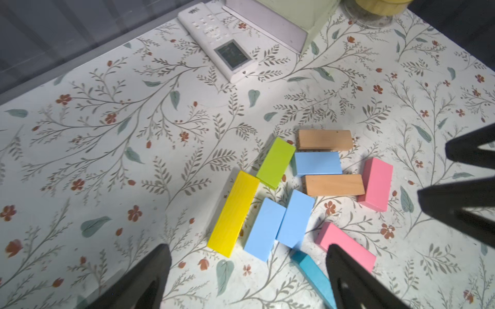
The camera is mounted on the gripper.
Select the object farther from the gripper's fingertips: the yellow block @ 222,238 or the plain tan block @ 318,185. The plain tan block.
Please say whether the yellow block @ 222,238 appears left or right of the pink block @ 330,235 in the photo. Left.
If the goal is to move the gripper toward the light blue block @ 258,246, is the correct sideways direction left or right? Right.
